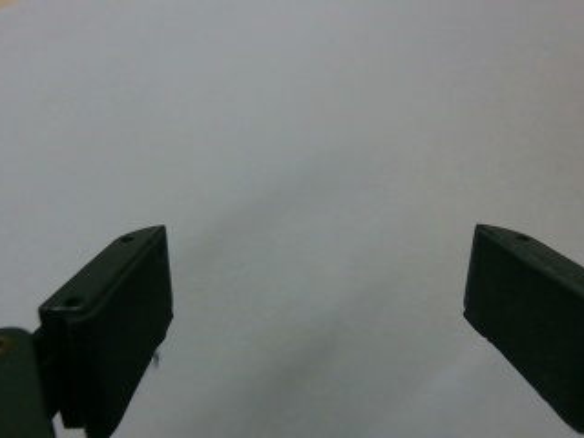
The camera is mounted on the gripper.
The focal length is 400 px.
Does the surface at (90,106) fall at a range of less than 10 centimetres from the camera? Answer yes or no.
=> No
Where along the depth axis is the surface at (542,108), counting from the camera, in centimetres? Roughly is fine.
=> About 21 centimetres
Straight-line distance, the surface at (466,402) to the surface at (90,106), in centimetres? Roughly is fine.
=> About 25 centimetres
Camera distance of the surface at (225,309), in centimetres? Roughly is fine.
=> About 17 centimetres
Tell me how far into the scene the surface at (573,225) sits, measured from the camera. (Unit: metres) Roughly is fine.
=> About 0.17 metres
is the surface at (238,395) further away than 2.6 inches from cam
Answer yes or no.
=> Yes
